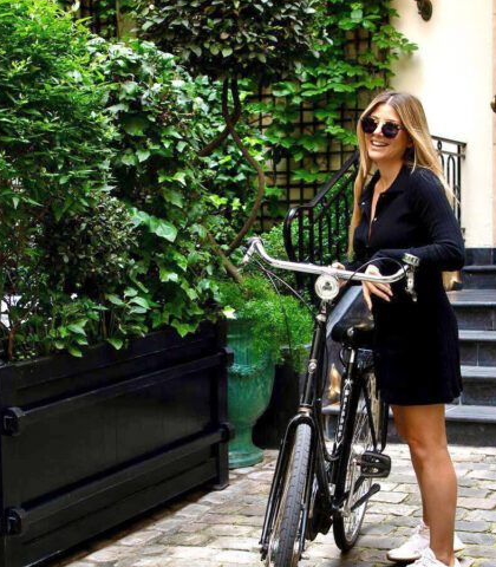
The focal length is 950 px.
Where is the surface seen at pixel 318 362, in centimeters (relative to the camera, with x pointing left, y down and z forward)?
(-22, 25, 302)

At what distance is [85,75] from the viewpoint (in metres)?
3.51

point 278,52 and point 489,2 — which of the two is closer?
point 278,52

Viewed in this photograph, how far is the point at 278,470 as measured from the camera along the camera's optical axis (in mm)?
2973

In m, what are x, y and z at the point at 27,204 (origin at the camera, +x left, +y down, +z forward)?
(0.82, -0.30, 3.55)

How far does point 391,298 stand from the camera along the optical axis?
2930mm

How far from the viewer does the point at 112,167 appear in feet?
13.9

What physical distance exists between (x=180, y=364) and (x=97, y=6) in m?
5.75

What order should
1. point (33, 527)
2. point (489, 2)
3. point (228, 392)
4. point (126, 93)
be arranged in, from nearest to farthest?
1. point (33, 527)
2. point (126, 93)
3. point (228, 392)
4. point (489, 2)

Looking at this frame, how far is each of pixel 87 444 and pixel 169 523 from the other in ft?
2.05

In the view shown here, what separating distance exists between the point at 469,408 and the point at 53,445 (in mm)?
2809

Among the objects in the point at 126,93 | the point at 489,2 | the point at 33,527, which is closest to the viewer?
the point at 33,527

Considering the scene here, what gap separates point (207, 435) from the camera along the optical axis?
455 cm

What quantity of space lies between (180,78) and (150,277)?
1048mm

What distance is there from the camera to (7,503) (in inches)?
132

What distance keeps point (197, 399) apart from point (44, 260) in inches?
44.5

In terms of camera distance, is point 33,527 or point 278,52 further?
point 278,52

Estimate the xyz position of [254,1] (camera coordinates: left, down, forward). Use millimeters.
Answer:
(-33, -1509, 4966)

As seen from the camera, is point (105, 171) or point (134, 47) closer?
point (105, 171)

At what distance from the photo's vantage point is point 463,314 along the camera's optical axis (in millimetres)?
6353

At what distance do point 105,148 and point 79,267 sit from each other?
1.57 feet

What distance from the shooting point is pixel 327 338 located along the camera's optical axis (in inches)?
123

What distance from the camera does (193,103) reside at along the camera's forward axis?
14.5ft
